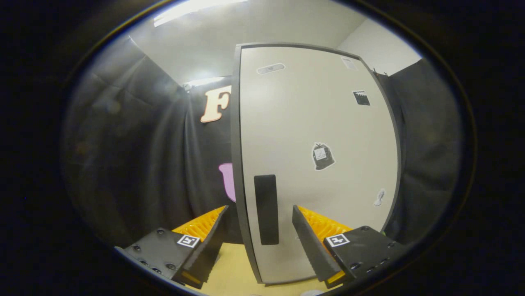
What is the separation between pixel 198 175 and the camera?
784 millimetres

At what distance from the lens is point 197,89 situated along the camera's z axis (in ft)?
2.957

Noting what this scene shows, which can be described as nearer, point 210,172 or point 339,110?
point 339,110

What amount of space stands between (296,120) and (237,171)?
13.8 cm

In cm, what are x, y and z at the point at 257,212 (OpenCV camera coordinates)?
(-1.4, 11.5, 20.7)

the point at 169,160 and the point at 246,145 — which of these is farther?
the point at 169,160

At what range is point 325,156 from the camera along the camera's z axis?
0.689ft

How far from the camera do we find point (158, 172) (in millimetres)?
592

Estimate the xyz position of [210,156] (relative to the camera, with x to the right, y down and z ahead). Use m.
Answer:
(-0.348, 0.025, 0.793)

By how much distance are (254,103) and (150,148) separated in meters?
0.717

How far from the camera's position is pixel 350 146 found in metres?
0.209

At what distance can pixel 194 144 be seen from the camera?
807mm

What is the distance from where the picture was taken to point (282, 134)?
21.6cm

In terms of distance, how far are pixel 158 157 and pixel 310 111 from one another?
0.823 metres

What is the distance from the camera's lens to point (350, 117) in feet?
0.696

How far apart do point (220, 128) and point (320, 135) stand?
72.1 cm
